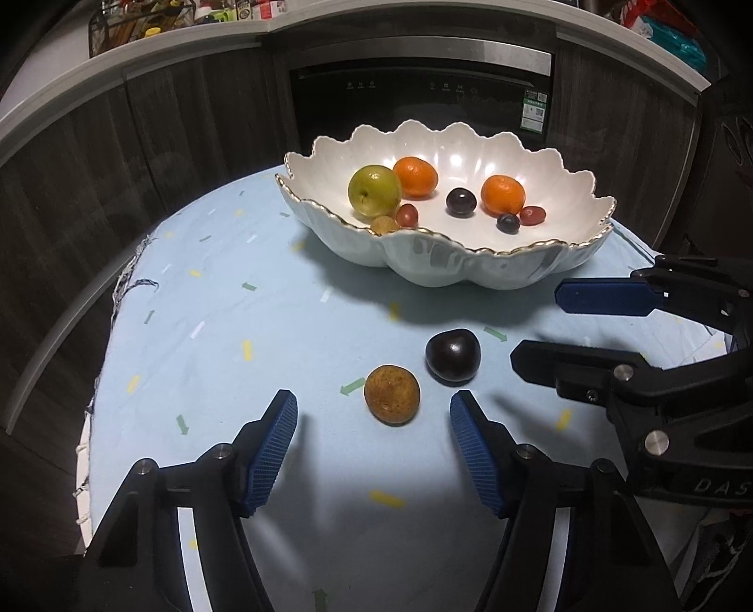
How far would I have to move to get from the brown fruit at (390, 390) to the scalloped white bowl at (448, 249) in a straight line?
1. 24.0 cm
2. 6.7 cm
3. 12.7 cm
2
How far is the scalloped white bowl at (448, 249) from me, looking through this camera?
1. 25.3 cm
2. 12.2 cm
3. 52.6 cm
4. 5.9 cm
2
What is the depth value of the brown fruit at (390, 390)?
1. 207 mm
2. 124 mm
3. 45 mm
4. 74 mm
2
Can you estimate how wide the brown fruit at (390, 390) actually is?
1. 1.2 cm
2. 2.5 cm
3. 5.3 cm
2
